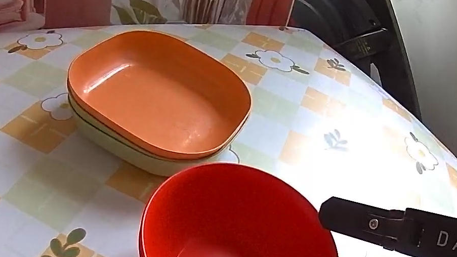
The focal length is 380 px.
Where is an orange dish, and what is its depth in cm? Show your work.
Position in the image: (155, 89)
Edges: (88, 50), (232, 136)
Span in pixels = √((232 - 88)² + (136 - 50)²) = 168 px
Physical span ≈ 15.1 cm
Depth = focal length × physical span / span in pixels = 380 × 15.1 / 168 = 34.2 cm
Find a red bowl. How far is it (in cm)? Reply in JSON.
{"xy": [211, 217], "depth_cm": 23.0}
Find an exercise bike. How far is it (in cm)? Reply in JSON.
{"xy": [343, 5], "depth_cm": 72.4}
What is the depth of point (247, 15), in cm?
72.2
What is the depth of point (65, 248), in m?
0.248
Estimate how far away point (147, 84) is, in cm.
35.2
